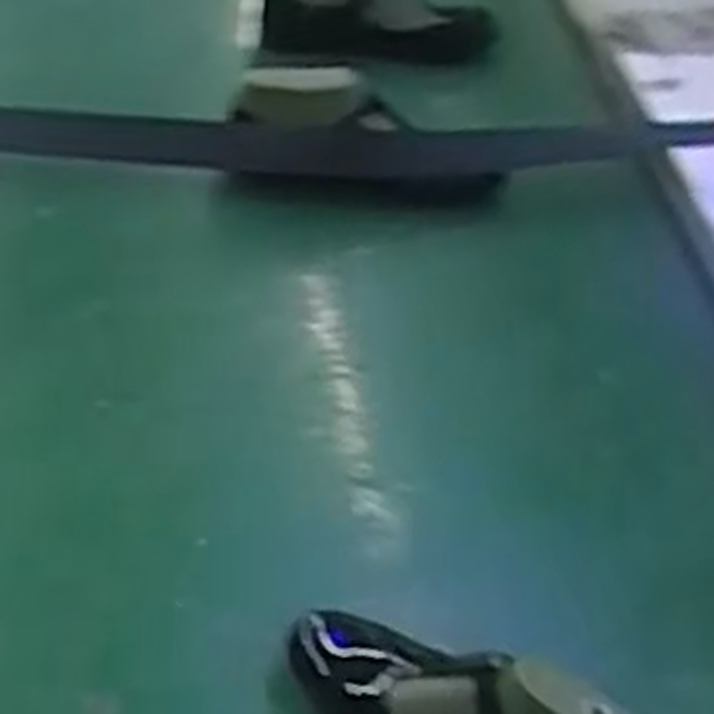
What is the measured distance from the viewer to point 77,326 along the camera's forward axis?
1.088 metres

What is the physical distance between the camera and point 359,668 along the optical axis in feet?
2.793

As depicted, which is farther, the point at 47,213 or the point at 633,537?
the point at 47,213

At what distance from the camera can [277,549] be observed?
37.75 inches

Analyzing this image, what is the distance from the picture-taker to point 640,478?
3.440 ft

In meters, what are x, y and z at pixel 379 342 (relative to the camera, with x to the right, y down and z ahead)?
(0.017, -0.011, 1.120)

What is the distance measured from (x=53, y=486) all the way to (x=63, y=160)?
356 mm

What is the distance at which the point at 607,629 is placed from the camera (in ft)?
3.130

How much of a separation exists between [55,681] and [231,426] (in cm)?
25.2

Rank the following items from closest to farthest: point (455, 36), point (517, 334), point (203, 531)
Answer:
point (203, 531), point (517, 334), point (455, 36)

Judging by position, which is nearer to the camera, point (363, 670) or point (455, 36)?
point (363, 670)

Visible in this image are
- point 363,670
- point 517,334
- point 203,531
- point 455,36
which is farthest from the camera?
point 455,36

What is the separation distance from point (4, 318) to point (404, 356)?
1.045ft

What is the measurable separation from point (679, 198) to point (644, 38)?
0.821 feet

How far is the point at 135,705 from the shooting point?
84.8 centimetres

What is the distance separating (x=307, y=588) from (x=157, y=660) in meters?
0.120

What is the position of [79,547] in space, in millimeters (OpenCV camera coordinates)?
(-189, 129, 933)

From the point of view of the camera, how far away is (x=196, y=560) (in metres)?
0.941

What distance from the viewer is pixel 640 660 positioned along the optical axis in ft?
3.085

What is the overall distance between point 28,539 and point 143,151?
0.424 metres

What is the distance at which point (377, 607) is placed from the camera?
37.07 inches

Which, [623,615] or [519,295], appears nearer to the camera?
[623,615]

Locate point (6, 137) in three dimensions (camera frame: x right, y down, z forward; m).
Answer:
(-0.306, -0.192, 1.212)
